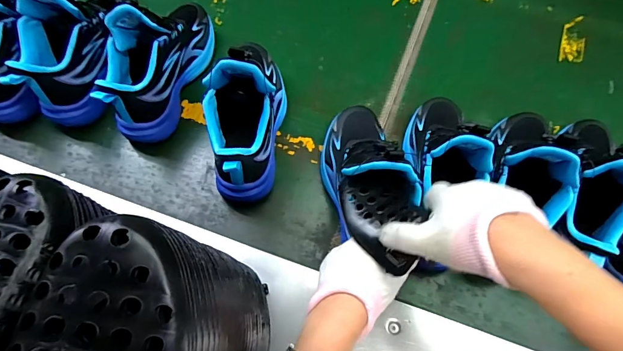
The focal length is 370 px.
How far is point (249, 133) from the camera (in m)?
0.446
